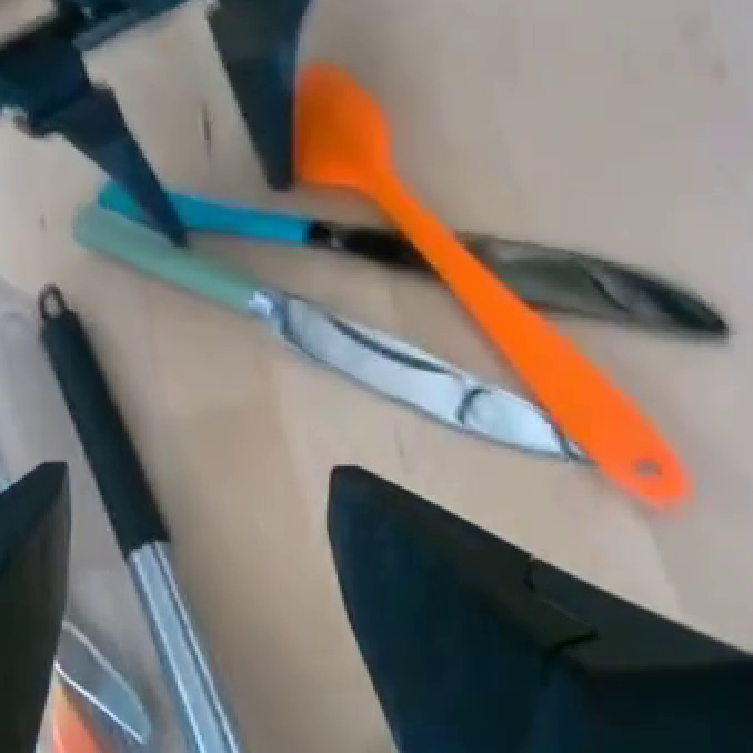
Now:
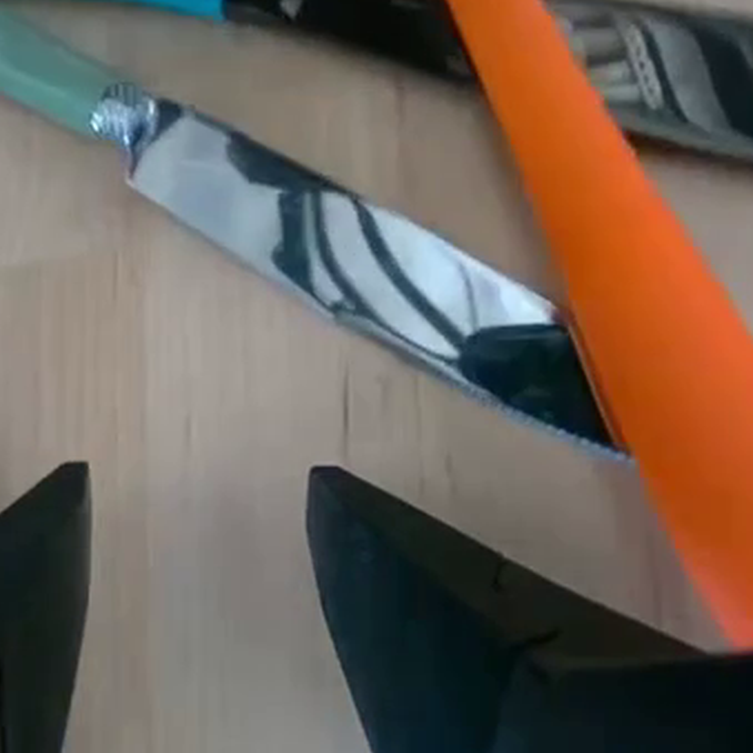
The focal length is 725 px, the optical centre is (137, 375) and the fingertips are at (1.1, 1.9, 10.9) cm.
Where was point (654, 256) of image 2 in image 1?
[560, 358]
